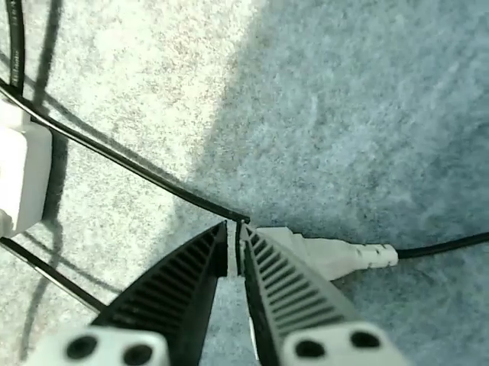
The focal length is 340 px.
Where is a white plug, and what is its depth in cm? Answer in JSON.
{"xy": [26, 141], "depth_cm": 14.0}
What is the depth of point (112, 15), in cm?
13.1
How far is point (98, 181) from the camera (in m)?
0.15
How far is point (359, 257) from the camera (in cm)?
13.8
